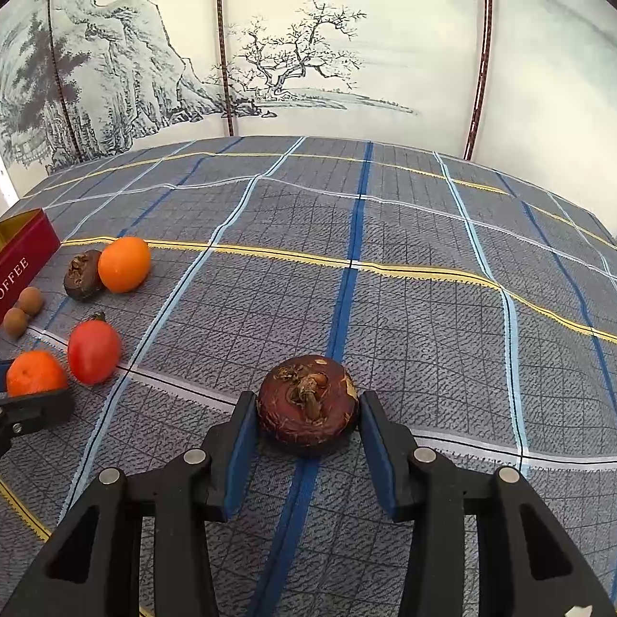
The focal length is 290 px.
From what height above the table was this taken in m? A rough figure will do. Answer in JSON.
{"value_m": 0.12}

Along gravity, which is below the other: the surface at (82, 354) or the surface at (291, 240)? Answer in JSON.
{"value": "surface at (291, 240)"}

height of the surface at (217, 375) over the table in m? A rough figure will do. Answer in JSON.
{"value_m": 0.00}

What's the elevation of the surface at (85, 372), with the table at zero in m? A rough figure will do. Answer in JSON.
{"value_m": 0.02}

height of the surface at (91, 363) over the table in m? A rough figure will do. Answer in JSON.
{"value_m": 0.02}

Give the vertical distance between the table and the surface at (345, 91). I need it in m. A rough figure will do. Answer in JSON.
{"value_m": 0.07}

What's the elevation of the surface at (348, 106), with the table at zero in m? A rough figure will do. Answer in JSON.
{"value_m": 0.04}

